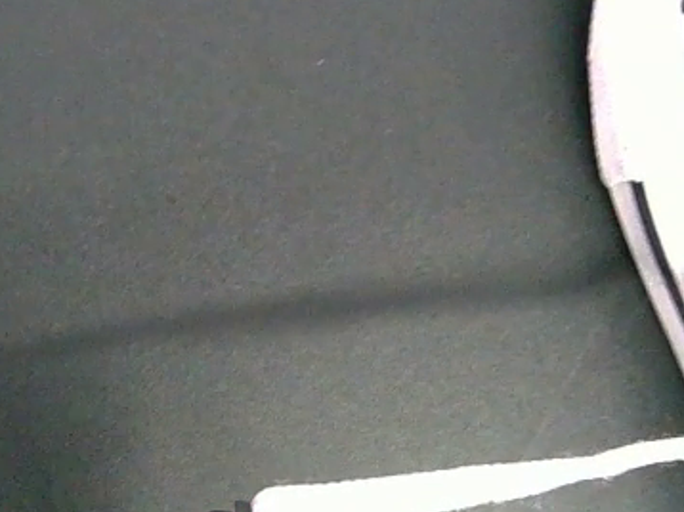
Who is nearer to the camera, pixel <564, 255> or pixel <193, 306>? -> pixel <193, 306>
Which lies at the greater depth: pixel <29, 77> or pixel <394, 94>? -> pixel <394, 94>
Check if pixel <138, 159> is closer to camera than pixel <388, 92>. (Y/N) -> Y
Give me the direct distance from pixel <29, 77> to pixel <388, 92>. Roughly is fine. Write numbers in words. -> seven centimetres
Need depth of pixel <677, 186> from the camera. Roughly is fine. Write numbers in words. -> sixteen centimetres
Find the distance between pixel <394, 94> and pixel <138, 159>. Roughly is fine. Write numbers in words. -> six centimetres
